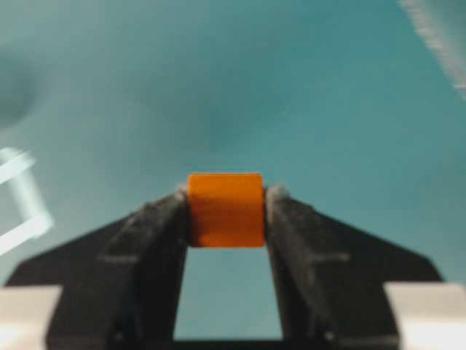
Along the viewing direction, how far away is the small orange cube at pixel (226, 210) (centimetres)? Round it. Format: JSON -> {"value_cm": 14}
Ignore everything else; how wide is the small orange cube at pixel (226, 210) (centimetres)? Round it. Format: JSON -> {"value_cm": 2}
